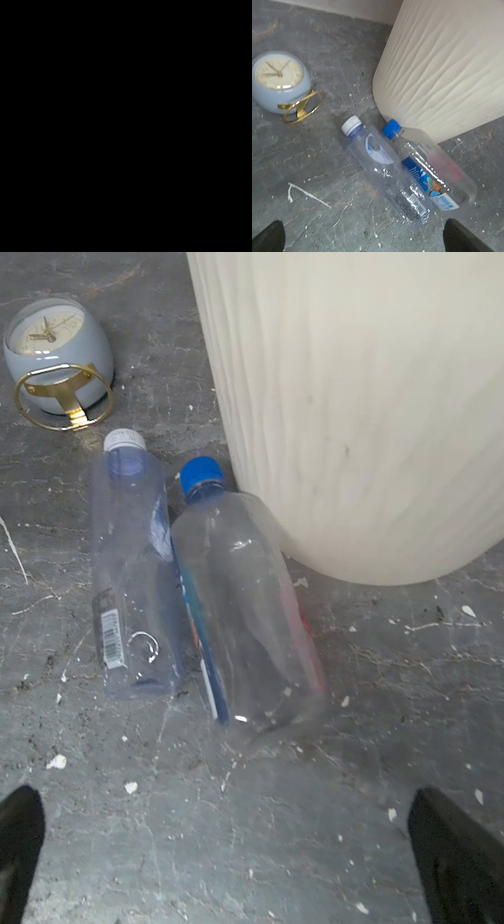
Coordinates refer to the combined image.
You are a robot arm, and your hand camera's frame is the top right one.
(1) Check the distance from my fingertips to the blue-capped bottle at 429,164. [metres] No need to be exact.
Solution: 0.19
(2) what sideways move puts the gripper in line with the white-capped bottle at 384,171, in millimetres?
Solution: right: 30
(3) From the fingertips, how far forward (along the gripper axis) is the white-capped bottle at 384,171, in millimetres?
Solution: 131
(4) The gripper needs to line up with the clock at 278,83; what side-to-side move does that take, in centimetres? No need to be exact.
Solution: left: 12
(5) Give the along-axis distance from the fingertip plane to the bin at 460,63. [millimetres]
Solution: 132
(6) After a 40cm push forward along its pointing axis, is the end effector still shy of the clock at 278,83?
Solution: no
